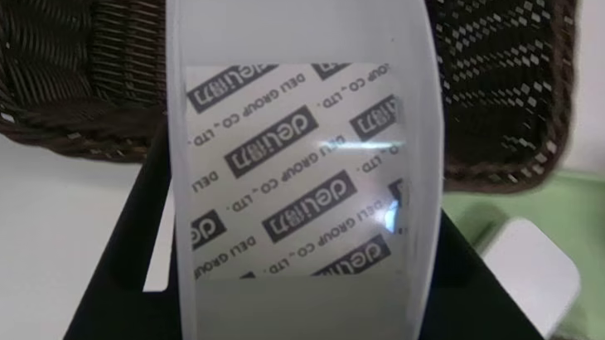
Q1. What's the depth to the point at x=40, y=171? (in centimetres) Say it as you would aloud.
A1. thirty-three centimetres

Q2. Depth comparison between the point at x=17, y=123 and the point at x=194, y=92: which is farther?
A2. the point at x=17, y=123

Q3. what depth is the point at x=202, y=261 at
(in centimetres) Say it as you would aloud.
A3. seven centimetres

